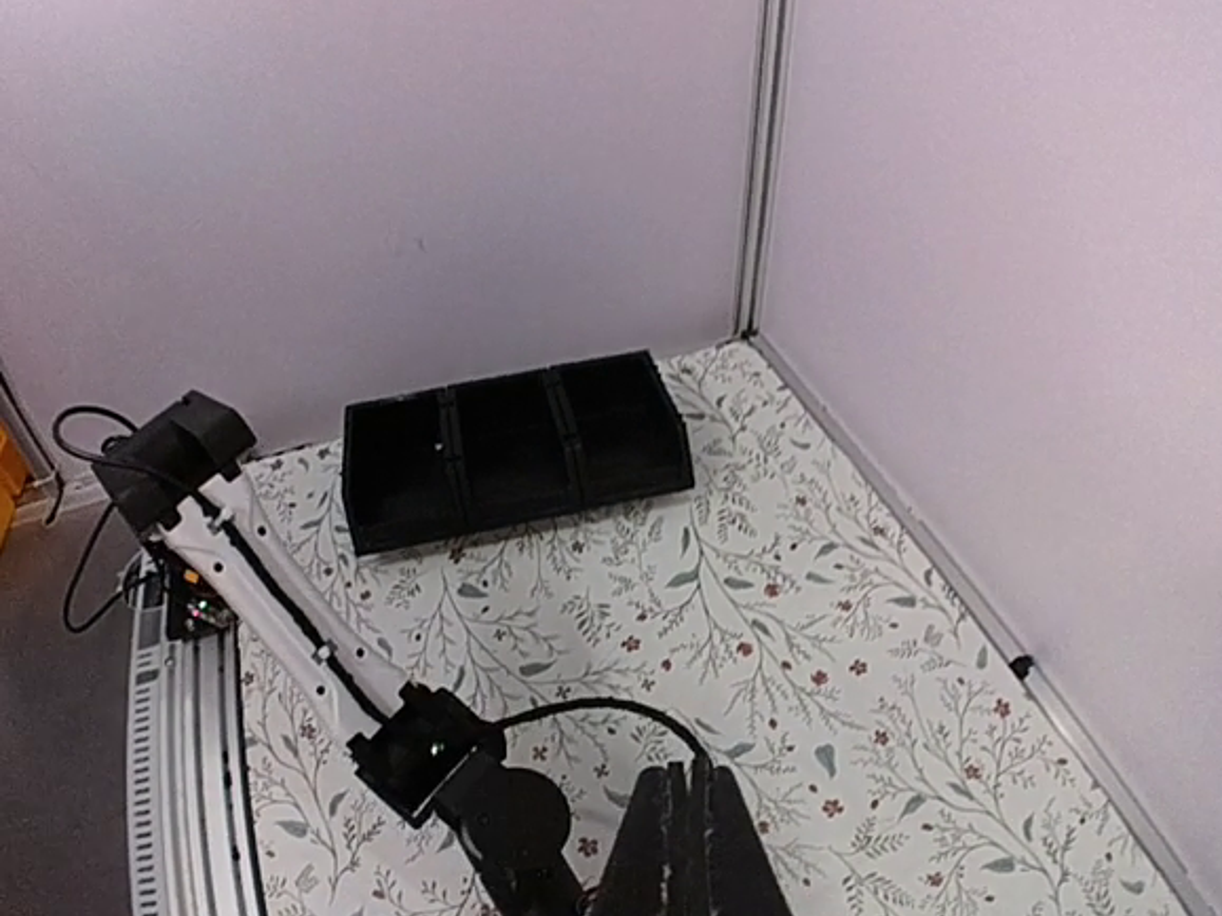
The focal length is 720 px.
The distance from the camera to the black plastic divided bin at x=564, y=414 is 76 cm.
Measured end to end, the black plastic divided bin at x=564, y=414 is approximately 36 cm.
